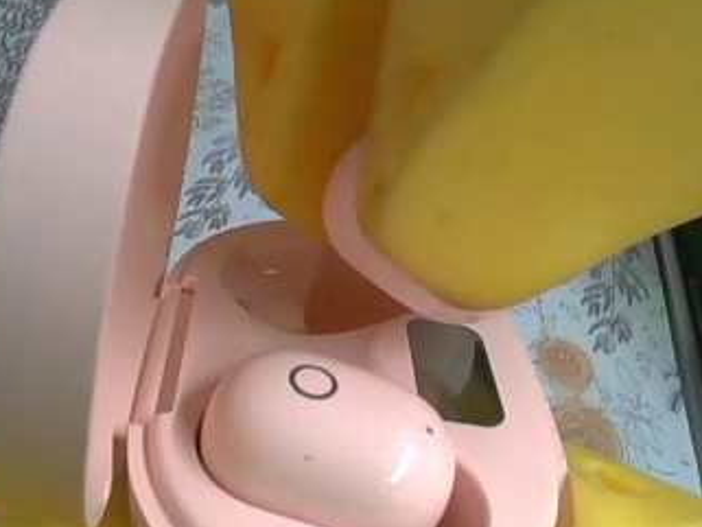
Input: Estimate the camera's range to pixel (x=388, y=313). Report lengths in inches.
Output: 3.6
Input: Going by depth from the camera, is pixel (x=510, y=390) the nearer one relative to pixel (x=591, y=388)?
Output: Yes.
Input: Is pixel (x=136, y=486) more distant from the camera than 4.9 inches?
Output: No.
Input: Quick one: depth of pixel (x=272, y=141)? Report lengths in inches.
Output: 3.1
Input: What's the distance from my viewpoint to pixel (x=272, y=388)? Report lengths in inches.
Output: 2.7
